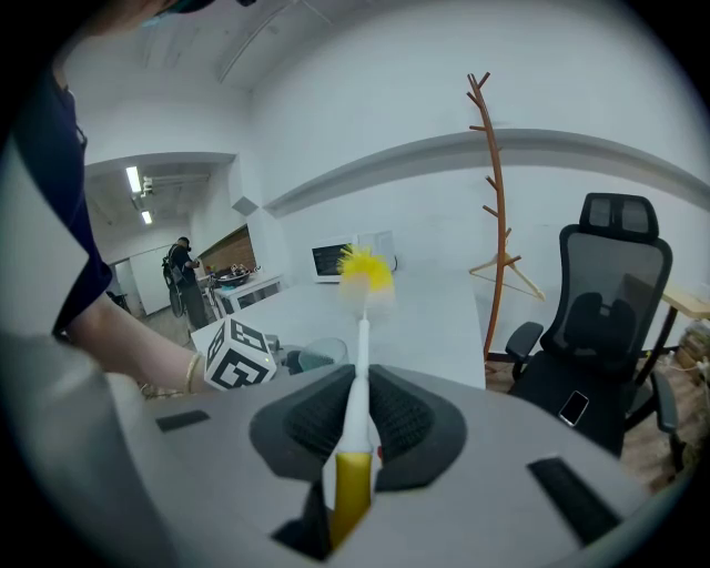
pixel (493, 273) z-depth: 71.2 cm
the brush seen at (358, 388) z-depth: 9.4 cm
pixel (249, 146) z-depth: 128.6 cm
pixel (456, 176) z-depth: 77.8 cm
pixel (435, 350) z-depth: 33.9 cm
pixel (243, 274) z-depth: 131.5 cm
